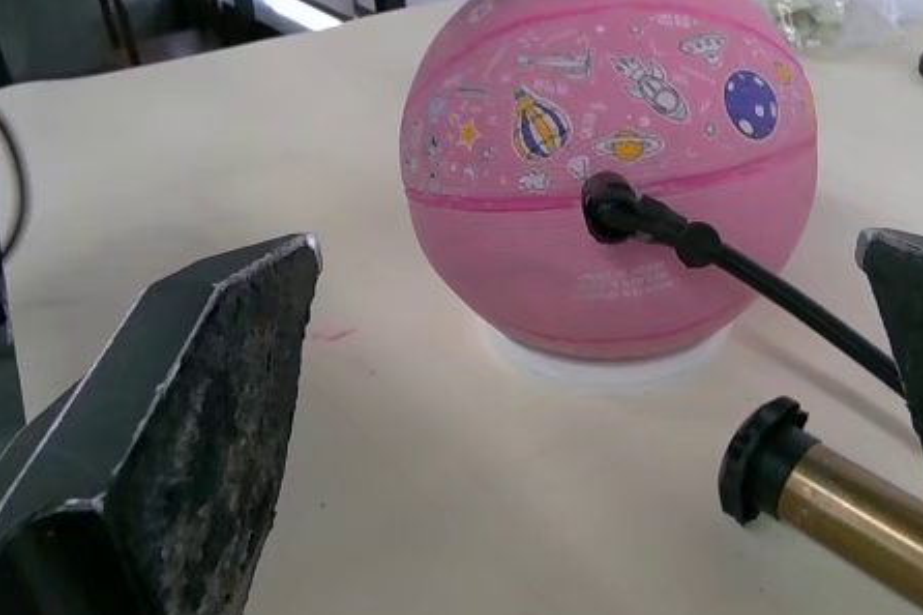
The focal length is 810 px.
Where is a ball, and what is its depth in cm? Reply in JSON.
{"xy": [619, 59], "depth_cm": 27.8}
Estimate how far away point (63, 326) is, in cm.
39.7
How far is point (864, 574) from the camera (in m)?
0.260
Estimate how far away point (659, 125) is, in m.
0.275
